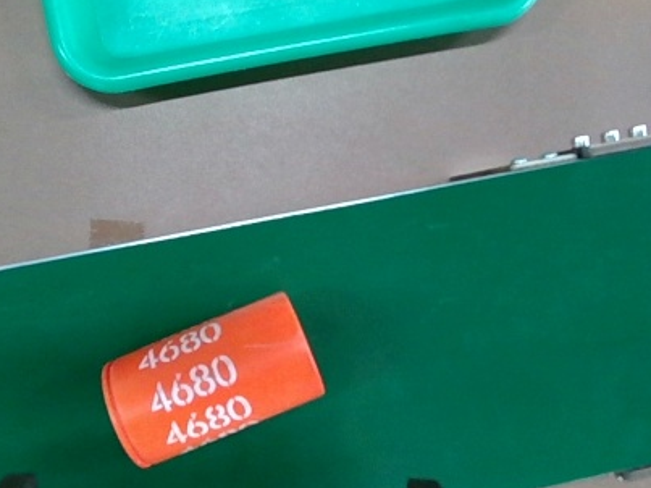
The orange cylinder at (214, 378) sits 21.3 centimetres from the camera.
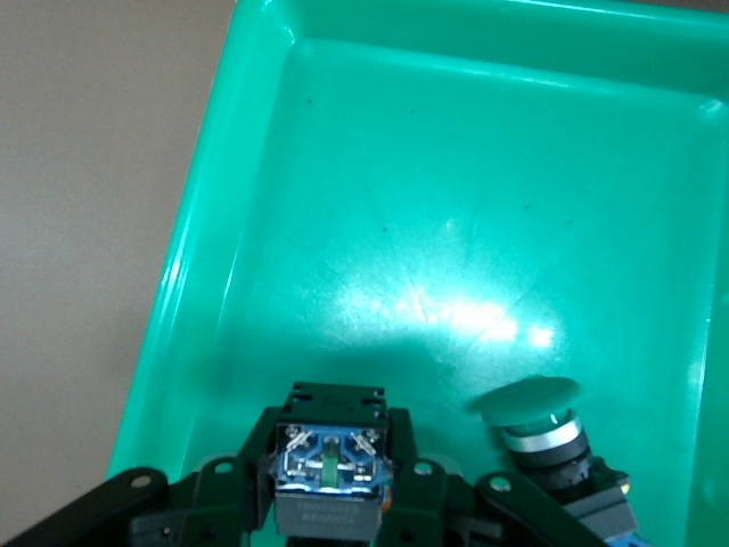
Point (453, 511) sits 10.6 centimetres from the camera.
